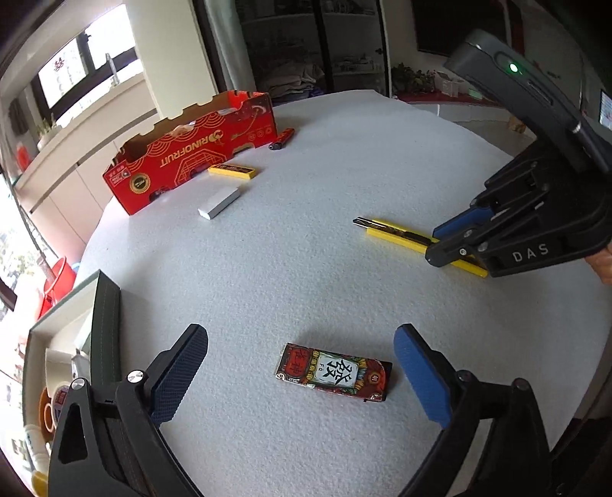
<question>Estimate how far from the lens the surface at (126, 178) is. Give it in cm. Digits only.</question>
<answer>26.8</answer>
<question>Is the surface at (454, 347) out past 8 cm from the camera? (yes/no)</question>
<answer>yes</answer>
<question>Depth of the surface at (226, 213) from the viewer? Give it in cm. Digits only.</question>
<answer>25.1</answer>
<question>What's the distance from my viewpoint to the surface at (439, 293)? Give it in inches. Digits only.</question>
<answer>5.9</answer>
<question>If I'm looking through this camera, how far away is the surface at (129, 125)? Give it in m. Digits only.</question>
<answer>0.748</answer>
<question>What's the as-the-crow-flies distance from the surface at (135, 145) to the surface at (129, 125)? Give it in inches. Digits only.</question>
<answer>25.9</answer>
